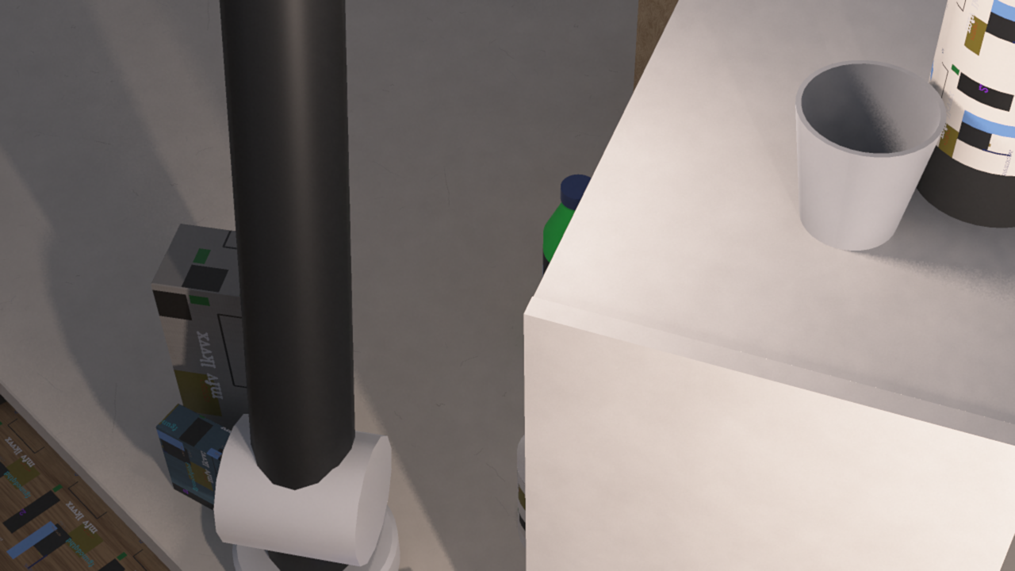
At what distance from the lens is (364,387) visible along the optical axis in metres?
1.375

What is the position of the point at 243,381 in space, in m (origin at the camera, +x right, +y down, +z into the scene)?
(-0.211, 0.077, 1.247)

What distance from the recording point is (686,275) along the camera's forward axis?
2.798 feet

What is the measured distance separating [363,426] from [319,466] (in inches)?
8.92

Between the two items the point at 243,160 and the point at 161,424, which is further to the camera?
the point at 161,424

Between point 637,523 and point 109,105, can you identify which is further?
point 109,105

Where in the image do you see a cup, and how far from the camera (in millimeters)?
(868, 121), 870 millimeters

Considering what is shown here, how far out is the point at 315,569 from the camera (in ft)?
3.903

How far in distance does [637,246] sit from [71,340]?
726mm

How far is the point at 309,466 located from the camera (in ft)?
3.665

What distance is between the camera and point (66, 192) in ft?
5.089

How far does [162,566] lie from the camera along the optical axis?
234.6cm

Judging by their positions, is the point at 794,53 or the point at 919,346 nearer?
the point at 919,346

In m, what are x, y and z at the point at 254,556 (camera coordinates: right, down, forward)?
(-0.197, 0.212, 1.215)

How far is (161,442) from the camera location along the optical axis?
125.3 cm

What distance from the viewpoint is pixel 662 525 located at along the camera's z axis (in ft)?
3.042

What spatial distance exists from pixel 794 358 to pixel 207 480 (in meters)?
0.603

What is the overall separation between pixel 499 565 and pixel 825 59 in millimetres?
499
